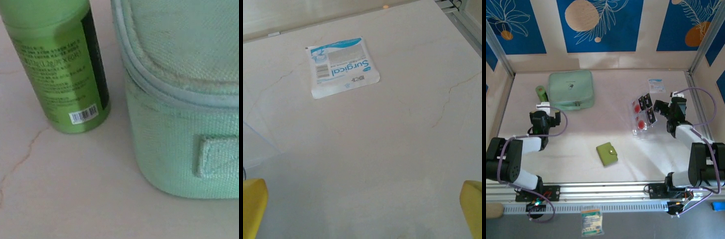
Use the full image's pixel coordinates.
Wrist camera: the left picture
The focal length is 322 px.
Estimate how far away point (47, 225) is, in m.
0.190
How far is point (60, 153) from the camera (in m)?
0.223
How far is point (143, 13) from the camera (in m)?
0.155
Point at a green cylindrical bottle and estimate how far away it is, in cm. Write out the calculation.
Pixel: (53, 40)
Endpoints: (19, 57), (93, 26)
Size in pixels = sqrt((93 - 19)^2 + (57 - 26)^2) = 80 px
Physical size: about 4.6 cm
Distance = focal length * physical size / size in pixels = 322 * 4.6 / 80 = 18.5 cm
